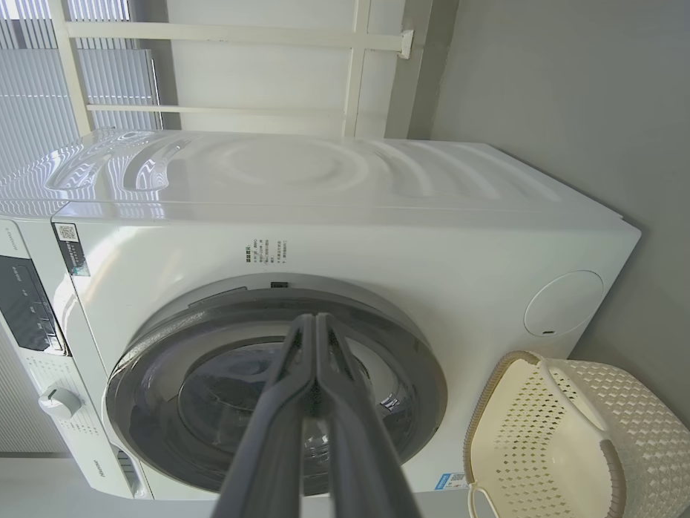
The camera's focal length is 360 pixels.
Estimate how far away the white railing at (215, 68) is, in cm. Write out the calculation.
Real size: about 75.6 cm
Endpoints: (63, 68), (363, 68)
Size in pixels = 363 - 63 = 300 px
Distance from the camera = focal length * real size / size in pixels = 360 * 75.6 / 300 = 90.7 cm
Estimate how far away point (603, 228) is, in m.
0.39
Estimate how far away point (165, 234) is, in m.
0.37
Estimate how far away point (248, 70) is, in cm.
101.3
